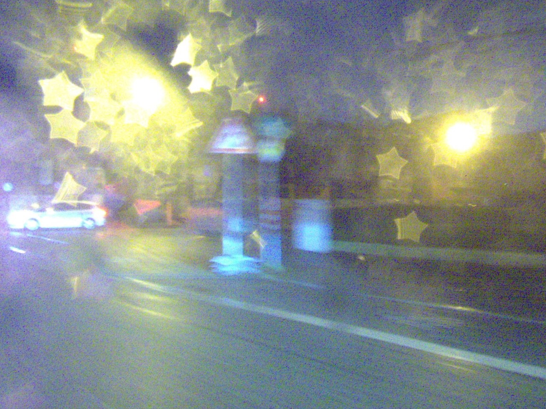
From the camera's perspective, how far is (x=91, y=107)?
41351mm

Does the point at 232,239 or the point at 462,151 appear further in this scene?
the point at 462,151

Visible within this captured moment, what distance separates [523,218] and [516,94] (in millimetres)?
2670

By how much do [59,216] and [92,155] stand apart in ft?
72.3

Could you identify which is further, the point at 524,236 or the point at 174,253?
the point at 174,253

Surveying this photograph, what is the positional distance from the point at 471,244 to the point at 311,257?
4.12 m

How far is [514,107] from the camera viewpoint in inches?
341

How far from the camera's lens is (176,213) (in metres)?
35.9

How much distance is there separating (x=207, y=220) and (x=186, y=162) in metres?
18.6

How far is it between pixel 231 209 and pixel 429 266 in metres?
8.44

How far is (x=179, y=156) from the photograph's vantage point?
36.4 metres

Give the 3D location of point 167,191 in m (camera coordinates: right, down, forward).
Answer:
(-9.53, -1.15, 37.62)

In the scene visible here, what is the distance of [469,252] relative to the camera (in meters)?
9.62

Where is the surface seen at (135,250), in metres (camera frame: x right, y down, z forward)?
(-4.13, 1.34, 12.57)

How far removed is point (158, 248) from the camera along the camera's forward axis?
1335 centimetres

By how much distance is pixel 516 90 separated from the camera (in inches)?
361

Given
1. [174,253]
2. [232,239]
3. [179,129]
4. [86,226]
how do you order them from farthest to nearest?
[179,129] > [86,226] > [232,239] > [174,253]

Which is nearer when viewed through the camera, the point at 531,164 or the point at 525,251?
the point at 525,251

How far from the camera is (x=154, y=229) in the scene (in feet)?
92.3

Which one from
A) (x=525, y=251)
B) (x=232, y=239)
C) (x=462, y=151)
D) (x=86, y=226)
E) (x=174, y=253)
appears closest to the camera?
(x=525, y=251)

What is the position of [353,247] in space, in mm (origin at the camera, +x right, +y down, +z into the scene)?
(2213, 1141, 11538)

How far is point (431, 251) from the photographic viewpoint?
10161 millimetres

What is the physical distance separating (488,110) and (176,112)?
1126 inches
